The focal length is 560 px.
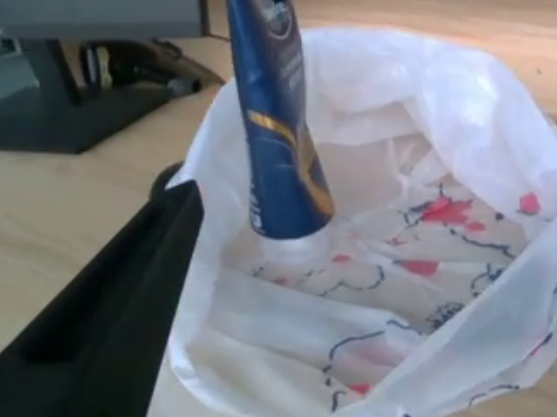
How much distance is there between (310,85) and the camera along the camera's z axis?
45.7 centimetres

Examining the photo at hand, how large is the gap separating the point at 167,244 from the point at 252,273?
0.285 metres

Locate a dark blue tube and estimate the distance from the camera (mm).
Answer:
(278, 108), 327 mm

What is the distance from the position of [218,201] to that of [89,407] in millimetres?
311

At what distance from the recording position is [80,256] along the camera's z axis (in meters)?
0.464

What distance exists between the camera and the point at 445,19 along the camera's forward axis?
1.884ft

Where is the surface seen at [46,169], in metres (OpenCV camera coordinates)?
(-0.233, -0.039, 0.628)

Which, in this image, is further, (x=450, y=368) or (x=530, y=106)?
(x=530, y=106)

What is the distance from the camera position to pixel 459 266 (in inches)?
13.93

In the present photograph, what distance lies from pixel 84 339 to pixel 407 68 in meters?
0.381

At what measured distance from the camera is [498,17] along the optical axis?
54.1 centimetres

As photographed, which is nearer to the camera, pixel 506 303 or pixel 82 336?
pixel 82 336

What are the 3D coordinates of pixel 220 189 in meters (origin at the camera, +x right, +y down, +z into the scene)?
(-0.038, -0.012, 0.392)

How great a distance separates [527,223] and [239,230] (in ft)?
0.662

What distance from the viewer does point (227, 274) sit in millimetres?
376

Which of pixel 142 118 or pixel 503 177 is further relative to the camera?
pixel 142 118

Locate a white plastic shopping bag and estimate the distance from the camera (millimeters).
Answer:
(503, 281), 282 millimeters

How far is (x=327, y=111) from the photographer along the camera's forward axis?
46.9cm

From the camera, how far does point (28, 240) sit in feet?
1.652
